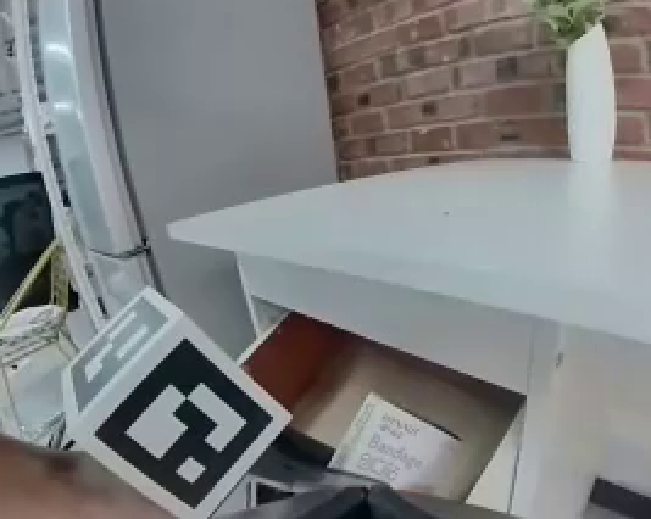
**Question:** grey fridge visible? Answer yes or no.
**Answer:** yes

**Question:** Can you see the drawer? Answer yes or no.
**Answer:** yes

